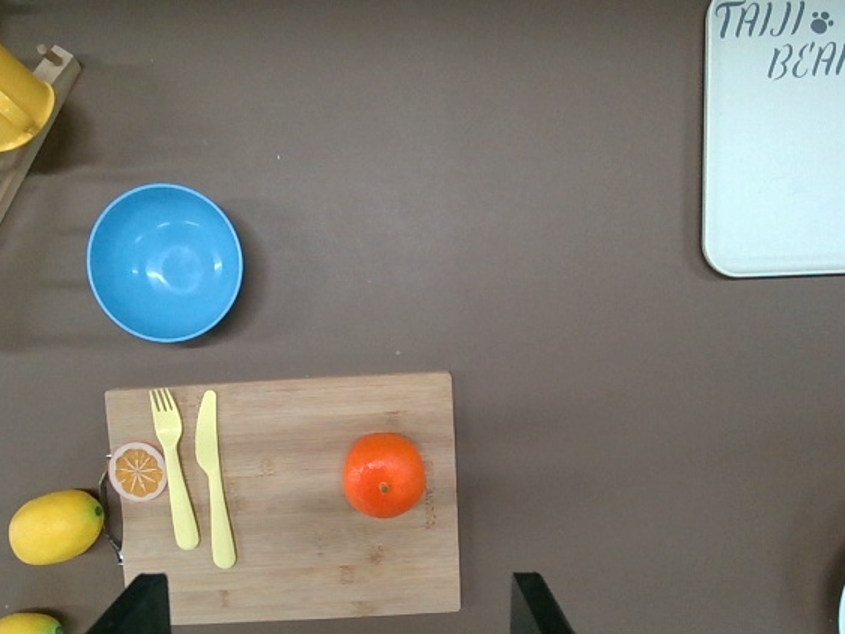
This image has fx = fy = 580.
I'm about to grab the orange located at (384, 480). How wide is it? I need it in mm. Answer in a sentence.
My estimate is 72 mm.

